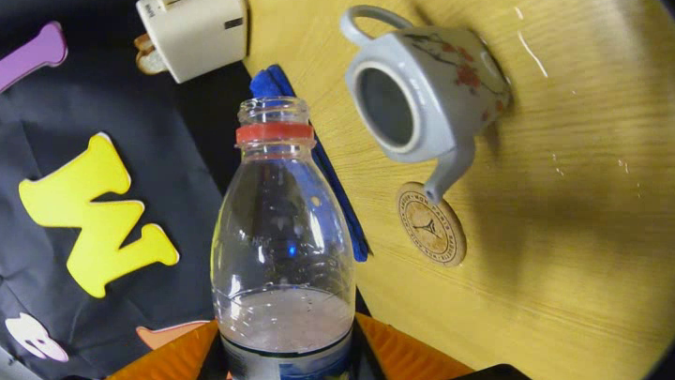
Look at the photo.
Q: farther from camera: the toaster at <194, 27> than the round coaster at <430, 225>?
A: yes
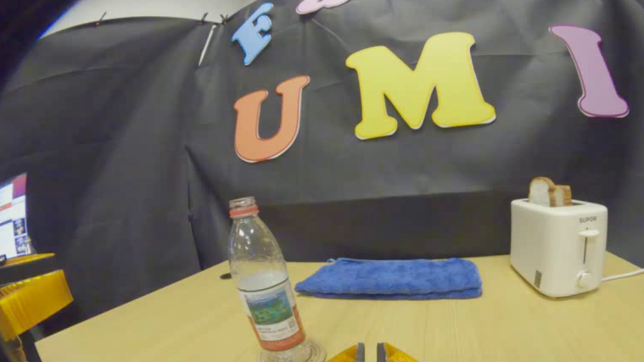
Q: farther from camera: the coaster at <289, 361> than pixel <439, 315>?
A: no
